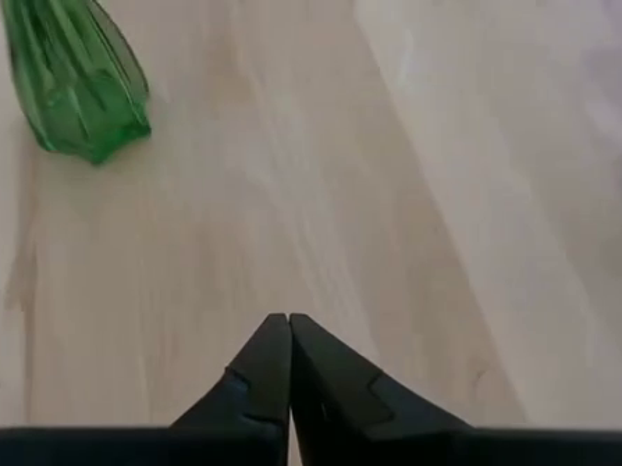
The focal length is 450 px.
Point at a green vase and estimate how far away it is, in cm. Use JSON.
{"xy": [81, 82], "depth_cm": 20.1}
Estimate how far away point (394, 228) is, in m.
0.203
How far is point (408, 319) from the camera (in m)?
0.186
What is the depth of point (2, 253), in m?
0.203
